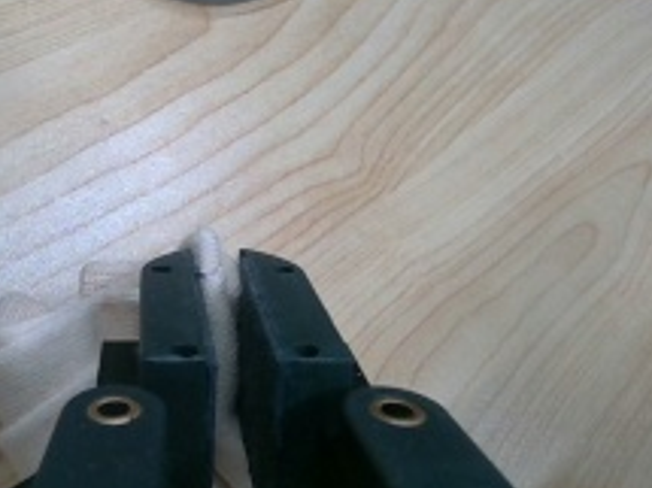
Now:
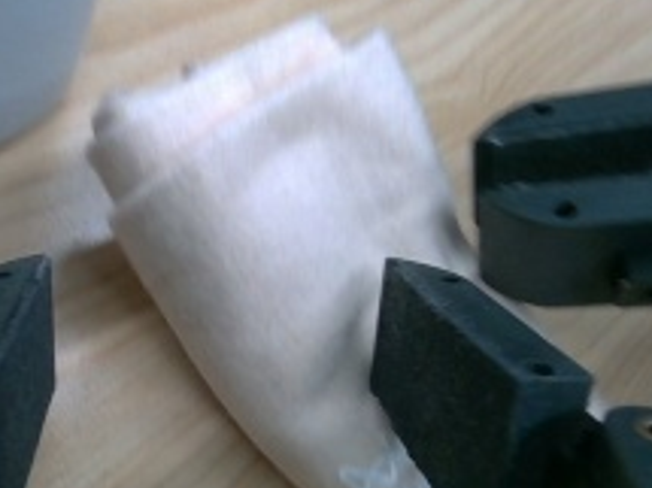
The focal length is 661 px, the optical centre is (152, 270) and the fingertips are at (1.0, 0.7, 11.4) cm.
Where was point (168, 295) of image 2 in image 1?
[19, 462]
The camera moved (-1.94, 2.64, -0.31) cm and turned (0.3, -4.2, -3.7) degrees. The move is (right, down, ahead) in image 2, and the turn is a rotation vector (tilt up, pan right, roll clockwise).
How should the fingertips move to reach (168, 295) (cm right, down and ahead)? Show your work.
Match in image 1: (19, 462)
Lens distortion: small
Corrected for the turn = (19, 462) rotated by (-0.3, 4.2, 3.7) degrees = (57, 456)
Parallax in y = 456 - 295 = 161 px
Pixels from centre = 456 - 270 = 186 px
Depth = (focal length · move down - pixels from centre · move ahead) / parallax = (661 · 2.64 - 186 · (-0.31)) / 161 = (1745.04 - (-57.66)) / 161 = 1802.7 / 161 = 11.2 cm
Right of the camera = (x - centre x) · depth / focal length = (168 - 152) · 11.2 / 661 = 0.3 cm
Down from the camera = (y - centre y) · depth / focal length = (295 - 270) · 11.2 / 661 = 0.4 cm
From the fingertips = (right, down, depth) - fingertips = (0.3, 0.4, 11.2) - (1.0, 0.7, 11.4) = (-0.7, -0.3, -0.2) cm
Between the fingers? yes
